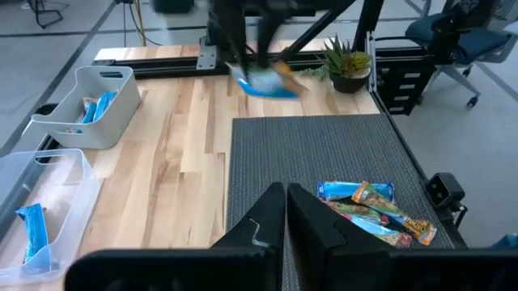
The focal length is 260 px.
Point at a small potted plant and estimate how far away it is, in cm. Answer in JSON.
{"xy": [346, 63], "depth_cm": 61.5}
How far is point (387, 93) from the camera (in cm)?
78.8
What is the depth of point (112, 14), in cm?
299.0
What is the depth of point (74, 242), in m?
0.404
